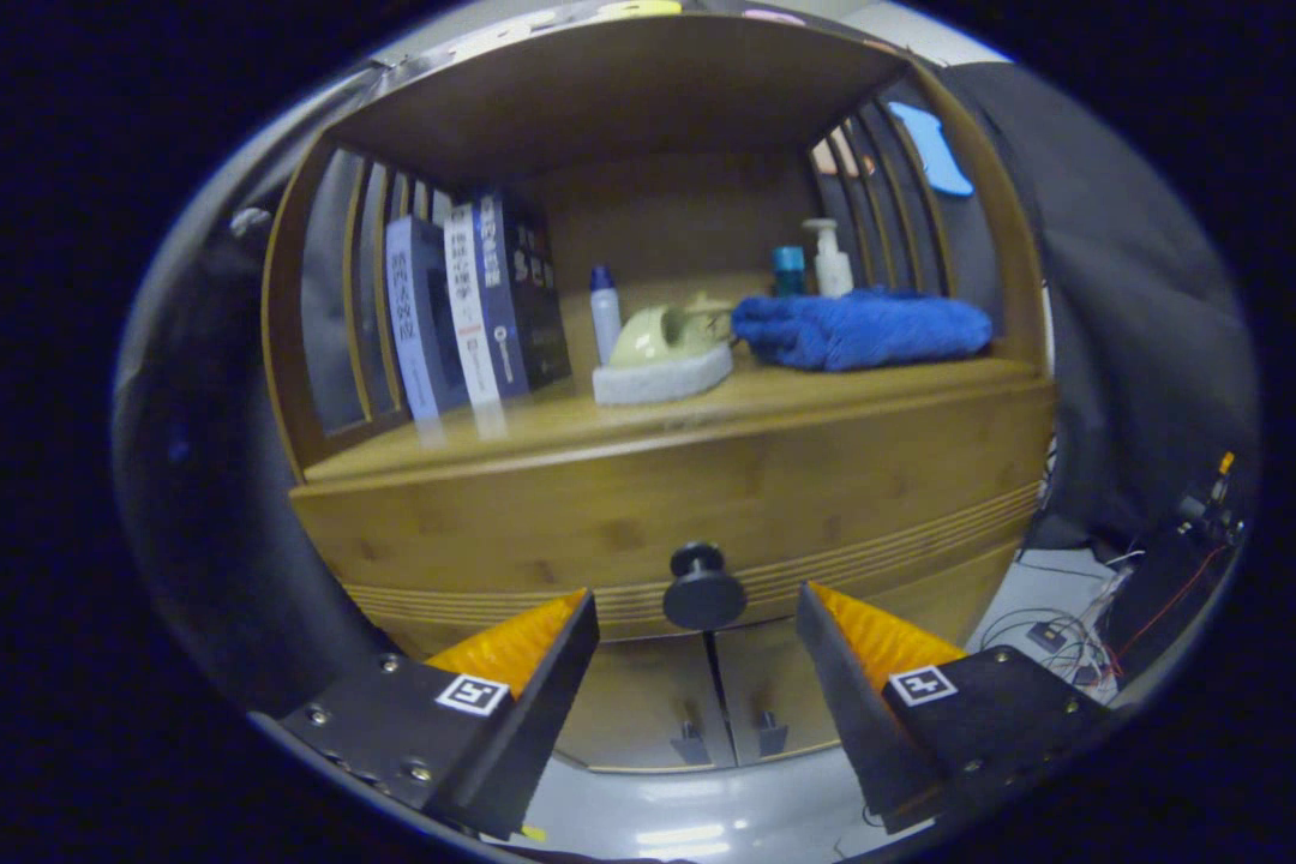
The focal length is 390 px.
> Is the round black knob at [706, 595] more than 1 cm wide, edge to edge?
yes
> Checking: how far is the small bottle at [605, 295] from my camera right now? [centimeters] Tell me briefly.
About 38.3 cm from the camera.
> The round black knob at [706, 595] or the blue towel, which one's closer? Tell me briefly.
Closer: the round black knob
